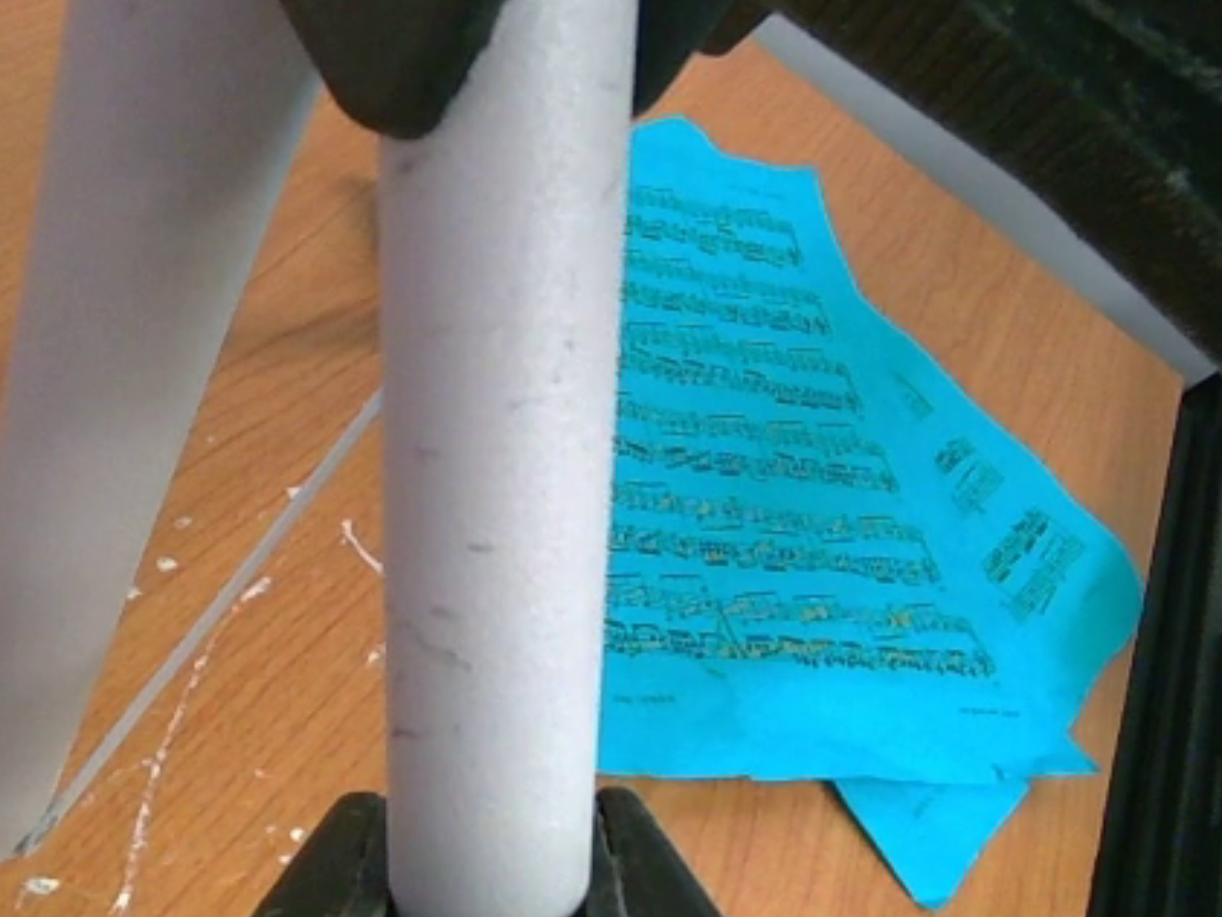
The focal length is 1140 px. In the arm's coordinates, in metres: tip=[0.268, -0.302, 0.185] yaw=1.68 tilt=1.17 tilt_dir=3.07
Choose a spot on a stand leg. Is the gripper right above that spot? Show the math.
Stand leg: pixel (506, 204)
Going straight down, the gripper lands: below the image
Error right in the image ≈ -0.024 m
Error up in the image ≈ 0.010 m
Image right, in the arm's axes = (cos(yaw), sin(yaw)) = (cos(1.68), sin(1.68)) = (-0.109, 0.994)
Image up, in the arm's axes = (-sin(yaw), cos(yaw)) = (-0.994, -0.109)
Move = error right · image right + error up · image up = -0.024 · (-0.109, 0.994) + 0.010 · (-0.994, -0.109) = (-0.007, -0.025) m
New position = tip + move = (0.268, -0.302) + (-0.007, -0.025) = (0.261, -0.327) m
Distance to move = √((-0.007)² + (-0.025)²) = 0.026 m
Lined up (within 0.02 m)? 0.026 ≥ 0.02, so no
